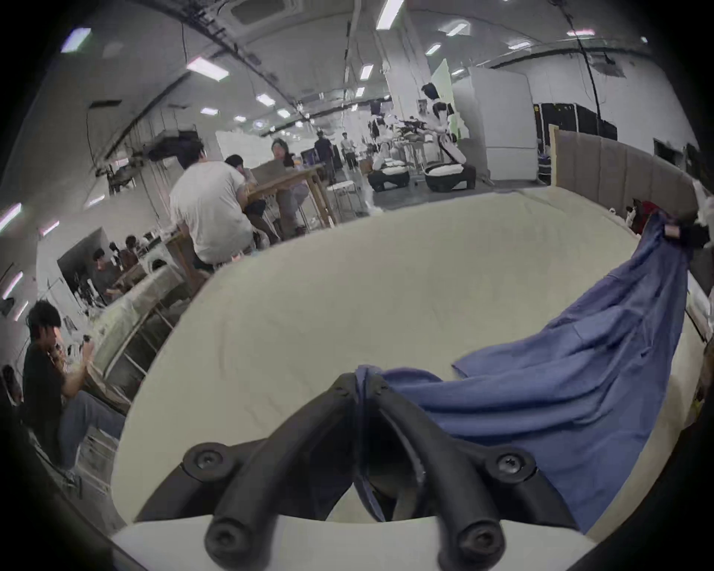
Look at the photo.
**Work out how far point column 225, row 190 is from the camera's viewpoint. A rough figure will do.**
approx. 43 inches

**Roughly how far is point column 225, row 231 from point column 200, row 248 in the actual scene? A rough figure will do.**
approx. 8 inches

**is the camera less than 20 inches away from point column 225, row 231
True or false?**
false

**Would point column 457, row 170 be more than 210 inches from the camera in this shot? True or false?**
false

